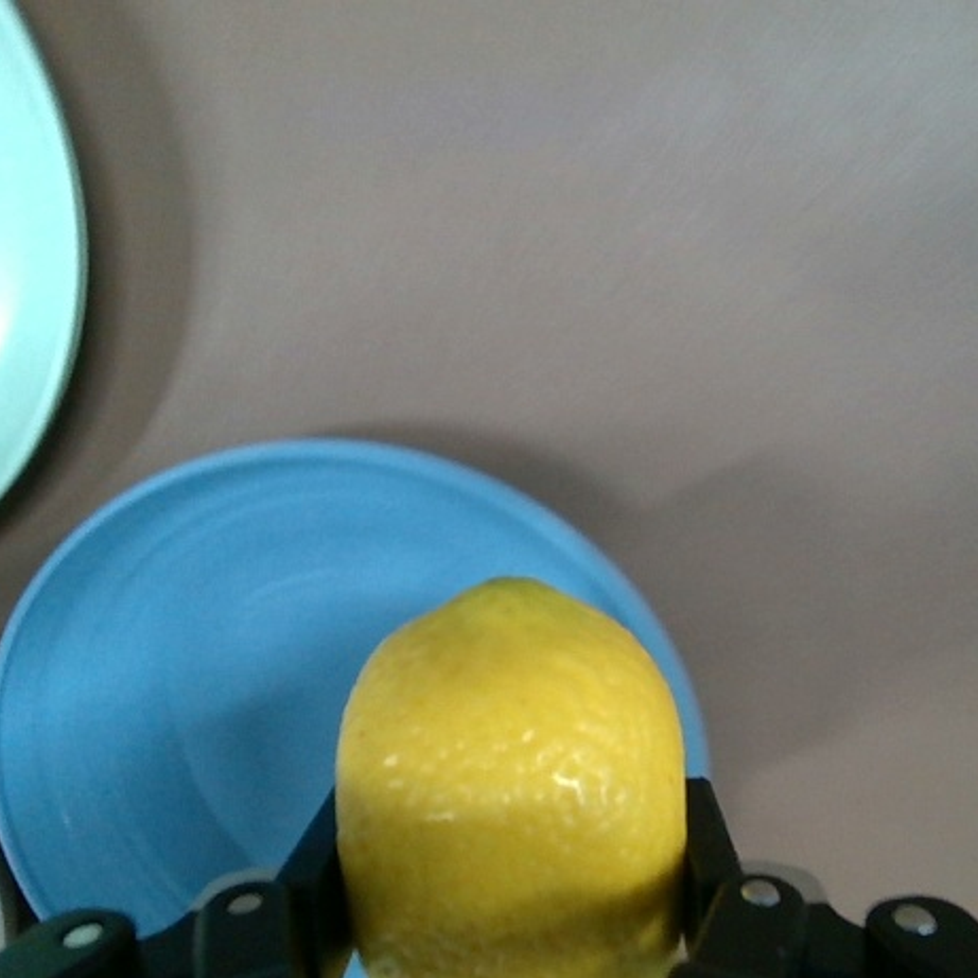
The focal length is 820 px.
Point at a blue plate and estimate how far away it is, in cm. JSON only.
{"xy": [183, 652], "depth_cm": 23.2}
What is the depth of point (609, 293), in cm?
21.2
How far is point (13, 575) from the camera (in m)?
0.236
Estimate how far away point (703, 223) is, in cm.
20.7
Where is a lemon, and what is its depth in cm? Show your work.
Location: (514, 758)
Endpoints: (336, 797), (682, 797)
Size in the image = 682 - 336 = 346 px
True size ~ 5.6 cm
Depth = focal length * true size / size in the image = 820 * 5.6 / 346 = 13.3 cm
